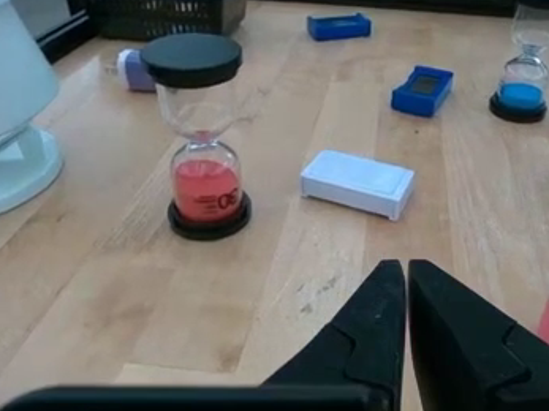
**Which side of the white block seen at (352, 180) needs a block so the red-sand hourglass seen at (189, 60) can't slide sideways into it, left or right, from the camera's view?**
left

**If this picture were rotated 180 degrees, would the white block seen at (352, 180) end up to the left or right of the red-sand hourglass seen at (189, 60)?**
left

